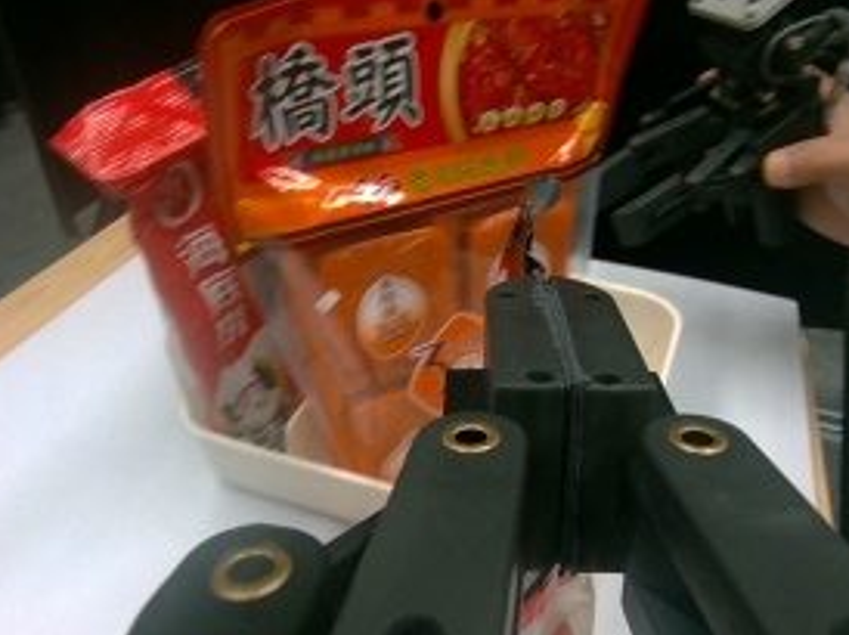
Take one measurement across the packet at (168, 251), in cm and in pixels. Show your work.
Real span ~ 15.4 cm
Edges: (119, 91), (224, 432)
Span in pixels = sqrt((224 - 119)**2 + (432 - 91)**2) = 357 px
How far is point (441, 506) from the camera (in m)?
0.07
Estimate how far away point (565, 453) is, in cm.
9.0
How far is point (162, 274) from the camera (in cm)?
27.0
